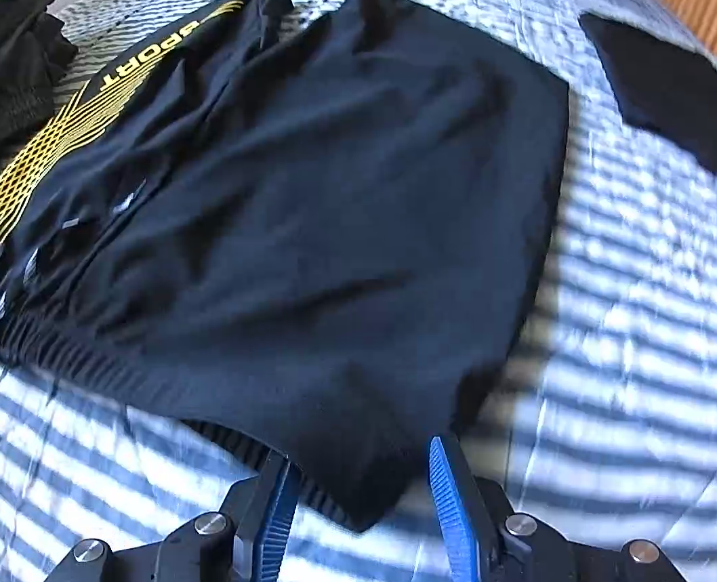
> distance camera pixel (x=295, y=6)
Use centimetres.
Maybe 43.4 centimeters.
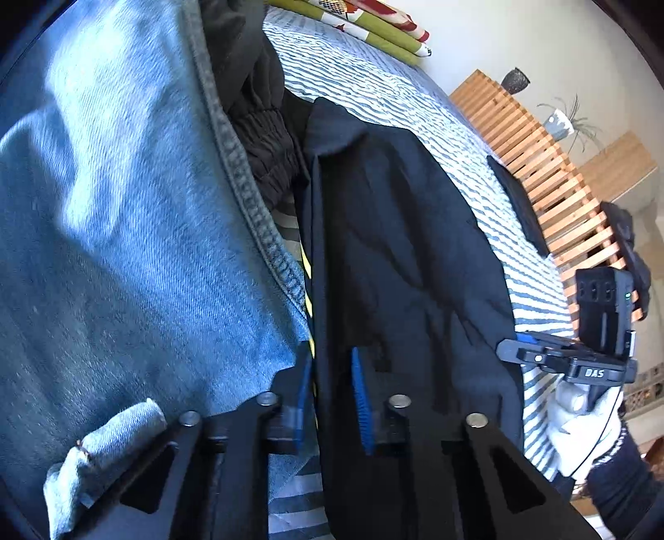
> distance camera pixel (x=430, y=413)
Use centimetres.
Maybe 6.5 centimeters.
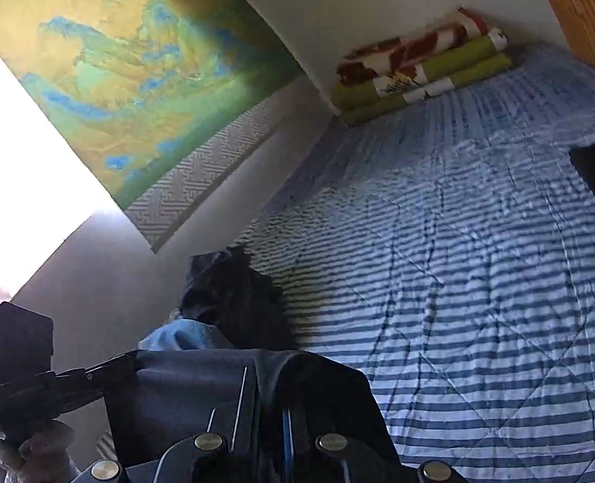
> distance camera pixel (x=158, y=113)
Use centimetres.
Maybe 103.3 centimeters.
